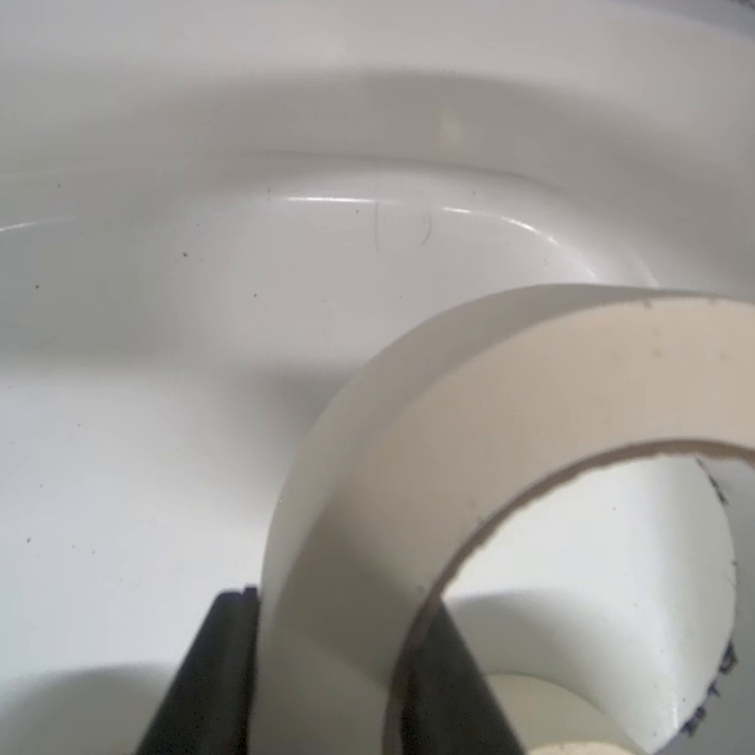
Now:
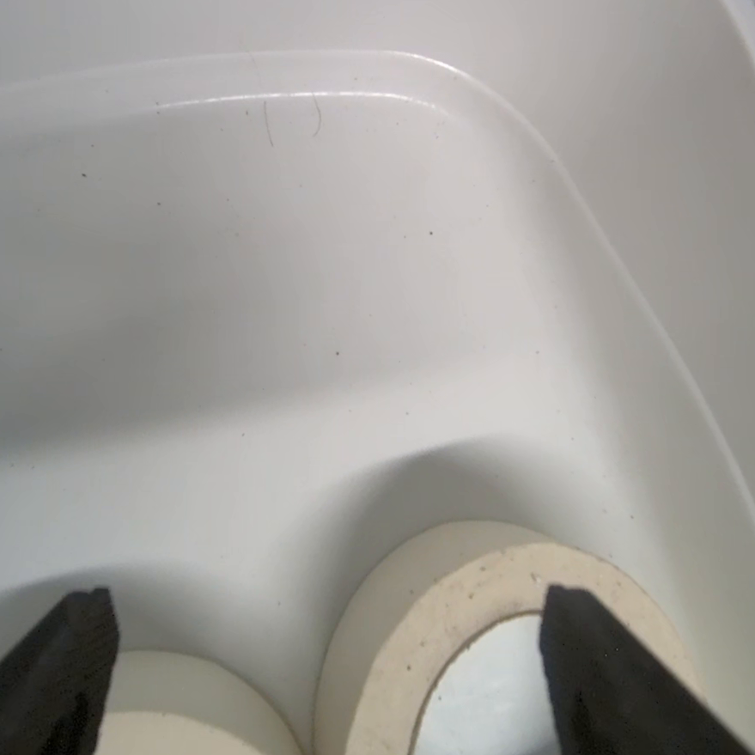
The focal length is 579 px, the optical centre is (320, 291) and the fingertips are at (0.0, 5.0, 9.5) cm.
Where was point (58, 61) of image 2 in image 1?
[185, 145]
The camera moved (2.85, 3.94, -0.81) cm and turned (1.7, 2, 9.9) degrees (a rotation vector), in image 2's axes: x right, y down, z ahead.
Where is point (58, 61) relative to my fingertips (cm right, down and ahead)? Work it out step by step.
Same point in image 1: (185, 145)
Lens distortion: small
With the camera's turn undone = (185, 145) rotated by (-1.7, -2, -9.9) degrees = (143, 189)
Disparity in y = 189 − 61 = 128 px
Pixels from centre = 189 − 291 = -102 px
Depth = (focal length × move down − pixels from centre × move ahead) / disparity = (579 × 3.94 − (-102) × (-0.81)) / 128 = (2281.26 − 82.62) / 128 = 2198.64 / 128 = 17.2 cm
Right of the camera ≈ -7.8 cm
Down from the camera ≈ -6.4 cm
From the fingertips = (right, down, depth) − fingertips = (-7.8, -6.4, 17.2) − (0.0, 5.0, 9.5) = (-7.8, -11.4, 7.7) cm
Between the fingers? no
